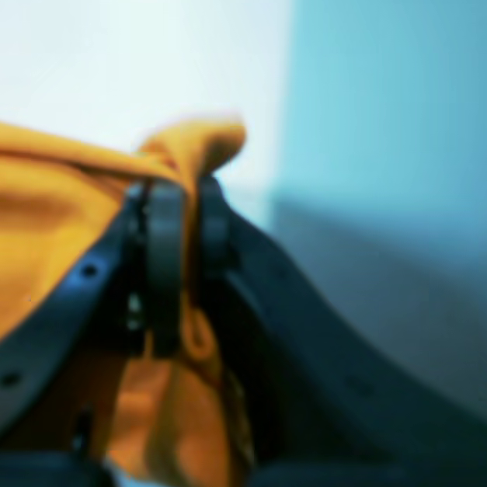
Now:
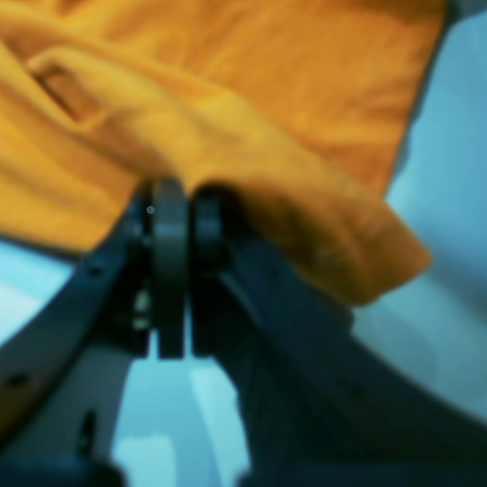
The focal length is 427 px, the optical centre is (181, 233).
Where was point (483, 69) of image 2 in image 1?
hidden
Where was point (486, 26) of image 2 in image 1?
hidden
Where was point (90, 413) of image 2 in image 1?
on the gripper
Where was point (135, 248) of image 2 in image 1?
on the gripper
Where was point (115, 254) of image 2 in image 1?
on the gripper
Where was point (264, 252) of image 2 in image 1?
on the gripper
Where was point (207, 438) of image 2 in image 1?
out of view
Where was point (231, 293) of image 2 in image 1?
on the gripper
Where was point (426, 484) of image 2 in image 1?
on the gripper
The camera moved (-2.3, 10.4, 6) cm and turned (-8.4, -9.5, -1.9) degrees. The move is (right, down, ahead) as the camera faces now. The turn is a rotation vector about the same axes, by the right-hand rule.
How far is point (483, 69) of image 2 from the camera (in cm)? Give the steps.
Same point in image 1: hidden, so can't triangulate
Depth by eye ≈ 14.9 cm
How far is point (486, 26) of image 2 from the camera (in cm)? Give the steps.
Same point in image 1: hidden, so can't triangulate
Depth by eye ≈ 15.2 cm
